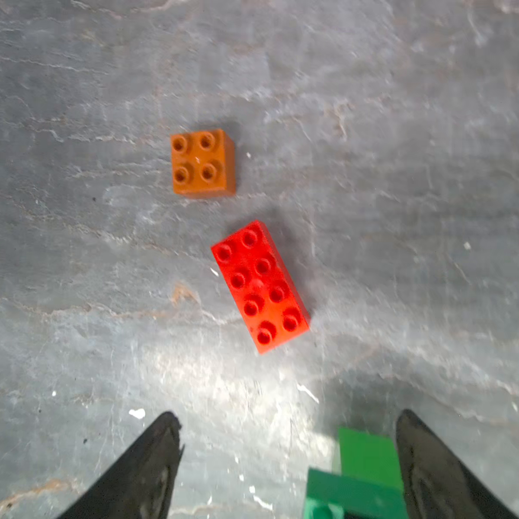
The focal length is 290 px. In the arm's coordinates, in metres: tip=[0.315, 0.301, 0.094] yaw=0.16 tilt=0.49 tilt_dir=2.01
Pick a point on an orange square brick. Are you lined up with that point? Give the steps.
Orange square brick: pixel (202, 150)
Where the gripper would land: (309, 347)
Offset right in the picture ~ -0.060 m
Offset up in the picture ~ 0.107 m
Picture right, in the arm's axes = (cos(yaw), sin(yaw)) = (cos(0.16), sin(0.16)) = (0.987, 0.159)
Picture up, in the arm's axes = (-sin(yaw), cos(yaw)) = (-0.159, 0.987)
Move = offset right * picture right + offset up * picture up = -0.060 * (0.987, 0.159) + 0.107 * (-0.159, 0.987) = (-0.076, 0.096) m
Goal = tip + move = (0.315, 0.301) + (-0.076, 0.096) = (0.239, 0.397) m
Distance to move = sqrt((-0.076)**2 + 0.096**2) = 0.122 m
Lined up (within 0.02 m)? 0.122 >= 0.02, so no
